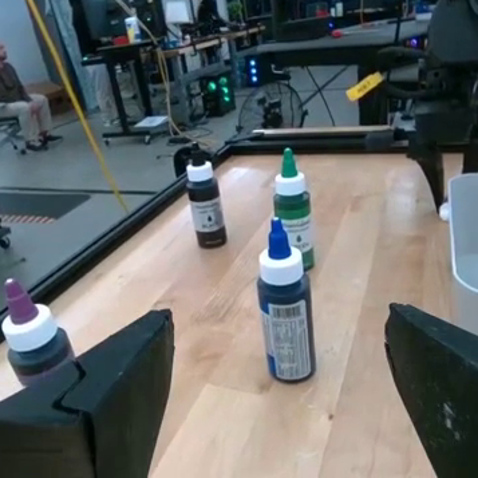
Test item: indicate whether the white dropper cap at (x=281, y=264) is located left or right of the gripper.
Right.
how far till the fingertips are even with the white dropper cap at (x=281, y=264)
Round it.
Approx. 0.15 m.
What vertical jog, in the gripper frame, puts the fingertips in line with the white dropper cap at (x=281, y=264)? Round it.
Down 0.05 m.
